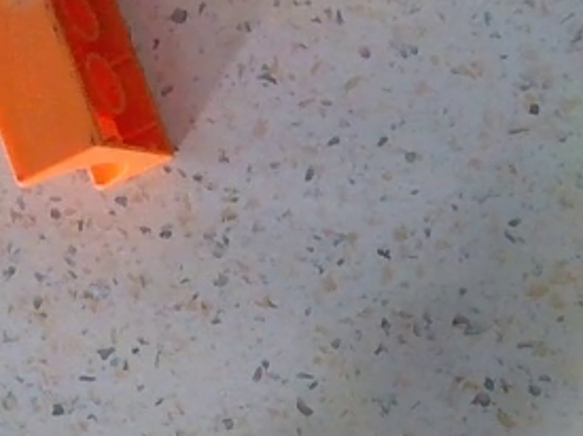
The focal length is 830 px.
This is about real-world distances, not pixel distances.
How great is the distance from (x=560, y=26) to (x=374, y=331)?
0.070 metres

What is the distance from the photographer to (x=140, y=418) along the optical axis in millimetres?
182

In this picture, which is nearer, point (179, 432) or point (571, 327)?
point (571, 327)

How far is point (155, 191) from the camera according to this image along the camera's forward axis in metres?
0.181

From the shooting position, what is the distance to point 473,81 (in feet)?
0.532

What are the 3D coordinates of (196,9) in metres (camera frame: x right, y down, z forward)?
(-0.020, -0.045, 0.178)

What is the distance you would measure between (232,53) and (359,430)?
83 mm

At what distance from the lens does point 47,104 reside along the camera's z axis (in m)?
0.151

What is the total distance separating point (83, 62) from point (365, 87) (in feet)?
0.181

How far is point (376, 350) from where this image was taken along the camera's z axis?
16.8 centimetres

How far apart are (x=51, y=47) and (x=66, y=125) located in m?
0.015

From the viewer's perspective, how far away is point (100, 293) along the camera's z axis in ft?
0.604

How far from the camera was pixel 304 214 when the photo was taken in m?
0.172

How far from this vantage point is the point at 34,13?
15.2 centimetres

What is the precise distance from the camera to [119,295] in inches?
7.21

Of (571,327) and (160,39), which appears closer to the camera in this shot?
(571,327)

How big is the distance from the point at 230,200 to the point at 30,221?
48mm

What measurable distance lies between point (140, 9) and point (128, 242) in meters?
0.051

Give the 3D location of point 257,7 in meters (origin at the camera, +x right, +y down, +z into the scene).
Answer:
(-0.007, -0.044, 0.174)

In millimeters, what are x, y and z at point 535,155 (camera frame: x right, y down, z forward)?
(47, -12, 159)
